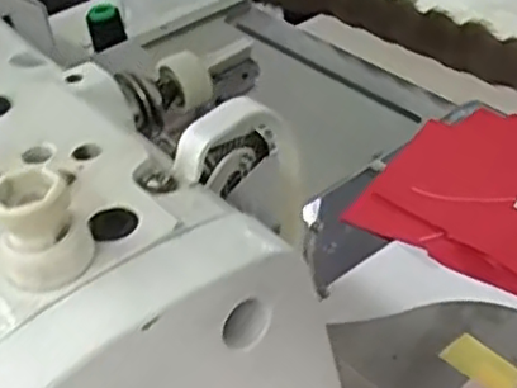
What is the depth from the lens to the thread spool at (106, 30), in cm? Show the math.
Edges: (99, 3), (111, 47)
Physical size across the line of sight ~ 5.0 cm
Apparent size = sqrt((111 - 99)**2 + (47 - 3)**2) = 46 px
Focal length ~ 810 px
Depth = focal length * physical size / apparent size = 810 * 5.0 / 46 = 88.0 cm
